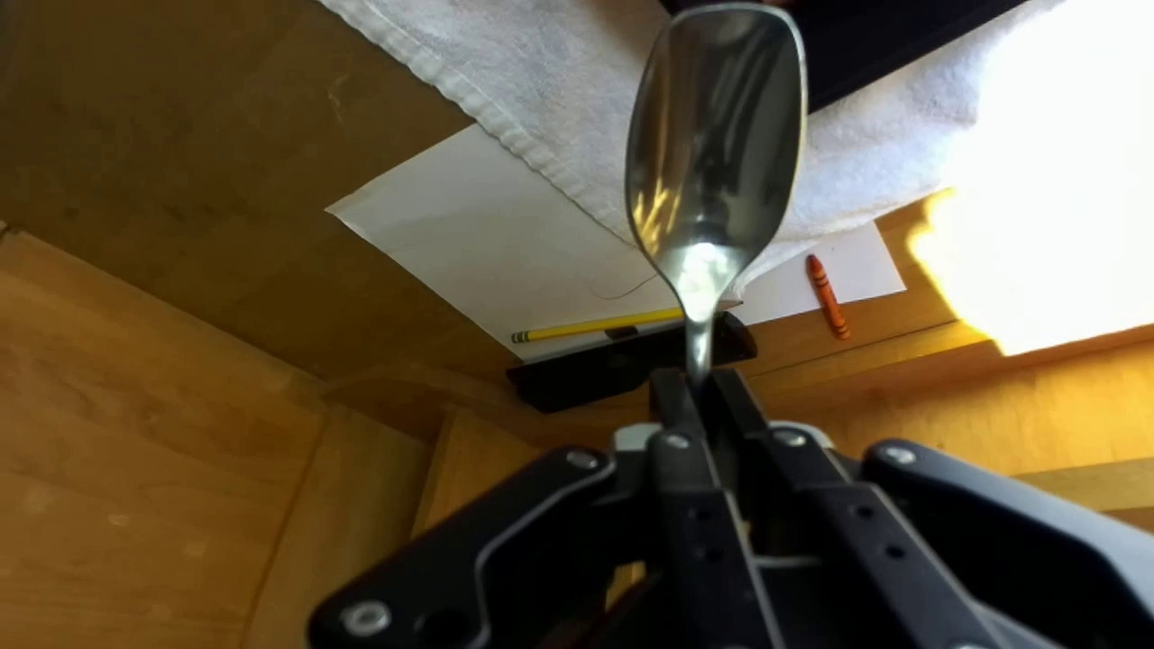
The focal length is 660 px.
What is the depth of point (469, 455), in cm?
59.1
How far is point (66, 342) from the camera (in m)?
0.475
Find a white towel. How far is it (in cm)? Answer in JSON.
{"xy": [535, 61], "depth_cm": 29.9}
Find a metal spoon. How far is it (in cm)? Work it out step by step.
Position in the image: (718, 109)
Opposite edges: (626, 177), (786, 207)
Apparent size = √((786 − 626)² + (207 − 177)²) = 163 px
True size ≈ 4.0 cm
Depth = focal length × true size / apparent size = 660 × 4.0 / 163 = 16.2 cm
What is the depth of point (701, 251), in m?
0.165
